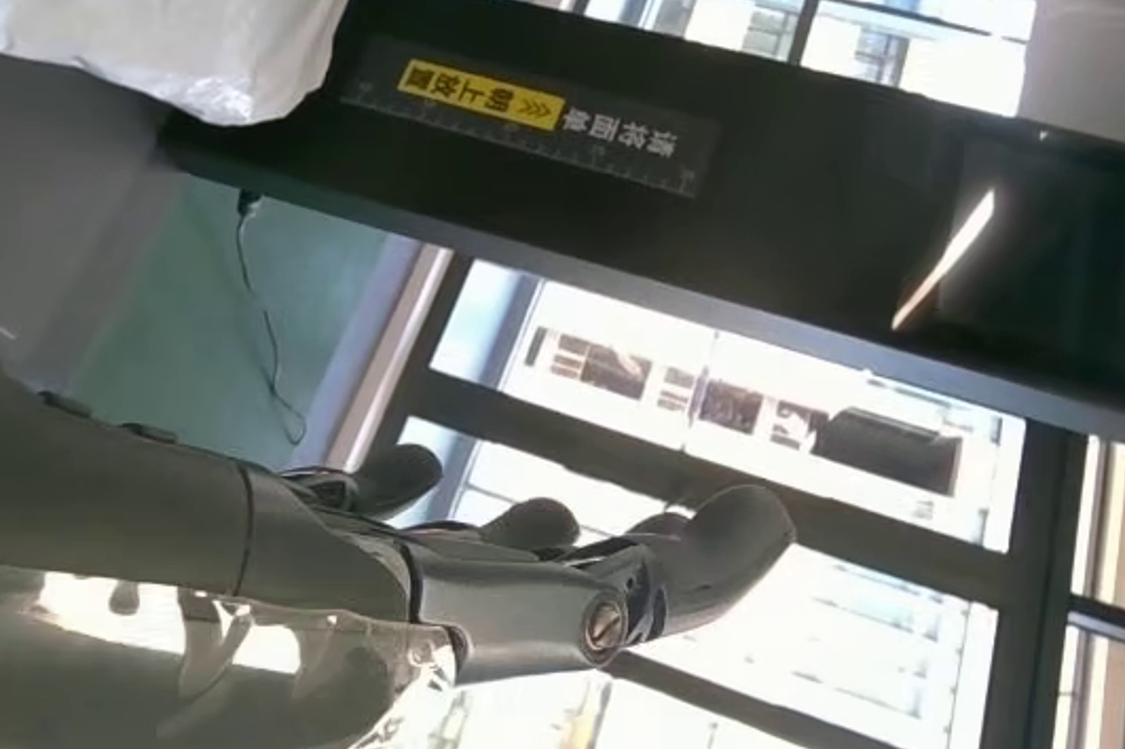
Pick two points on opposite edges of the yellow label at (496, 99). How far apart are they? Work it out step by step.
Real span ≈ 8.9 cm
Edges: (403, 74), (559, 116)
Span in pixels = √((559 - 403)² + (116 - 74)²) = 162 px
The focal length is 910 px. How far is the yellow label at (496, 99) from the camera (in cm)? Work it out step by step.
Depth = focal length · real span / span in pixels = 910 · 8.9 / 162 = 50.0 cm
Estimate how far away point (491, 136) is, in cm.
47.5
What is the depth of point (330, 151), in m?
0.481
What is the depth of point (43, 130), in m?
0.413
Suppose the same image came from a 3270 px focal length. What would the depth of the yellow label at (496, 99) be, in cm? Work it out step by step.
Depth = focal length · real span / span in pixels = 3270 · 8.9 / 162 = 179.6 cm
